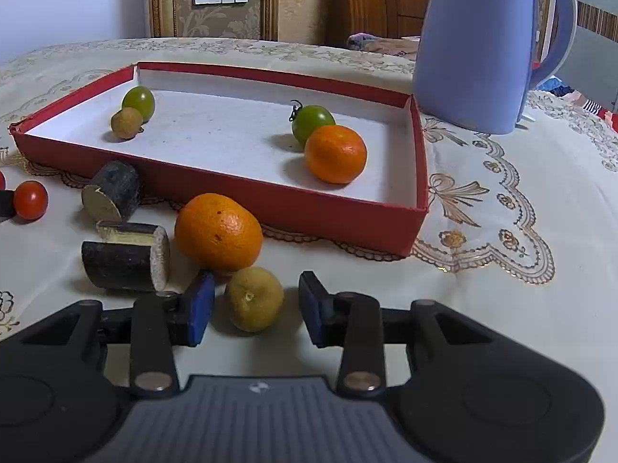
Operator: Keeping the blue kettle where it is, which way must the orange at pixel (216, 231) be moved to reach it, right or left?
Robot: Right
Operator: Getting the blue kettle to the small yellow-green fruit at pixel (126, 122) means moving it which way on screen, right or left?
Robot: Left
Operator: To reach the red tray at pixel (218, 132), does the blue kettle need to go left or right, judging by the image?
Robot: Left
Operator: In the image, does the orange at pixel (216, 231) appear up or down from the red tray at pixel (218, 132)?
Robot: Down
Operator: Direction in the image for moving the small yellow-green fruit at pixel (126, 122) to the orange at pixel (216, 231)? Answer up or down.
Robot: Down
